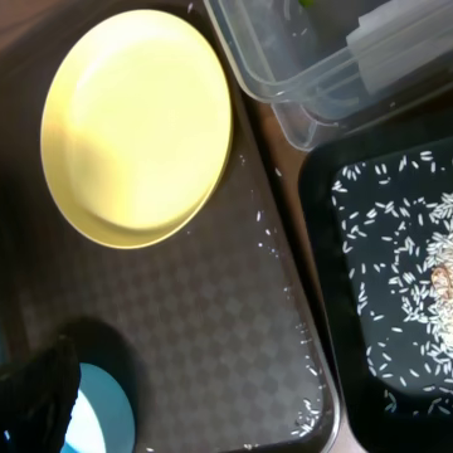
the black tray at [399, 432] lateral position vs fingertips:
right: 0.077 m
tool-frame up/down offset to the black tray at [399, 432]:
down: 0.150 m
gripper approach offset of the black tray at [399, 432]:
0.104 m
